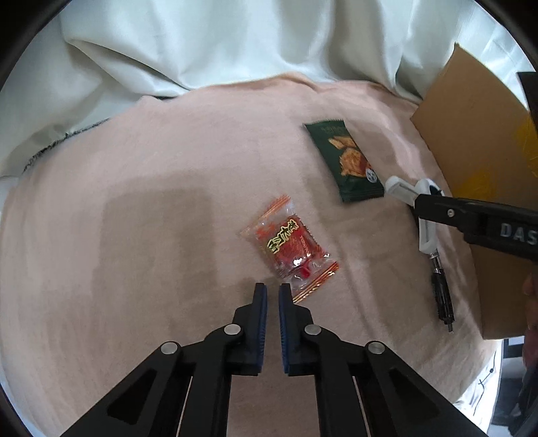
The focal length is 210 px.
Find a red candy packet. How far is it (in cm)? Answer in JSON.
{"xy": [298, 258], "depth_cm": 14.4}
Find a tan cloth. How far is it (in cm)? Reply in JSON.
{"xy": [124, 254], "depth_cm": 14.0}
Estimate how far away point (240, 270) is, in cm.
14.4
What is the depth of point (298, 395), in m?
0.113
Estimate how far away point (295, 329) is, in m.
0.082
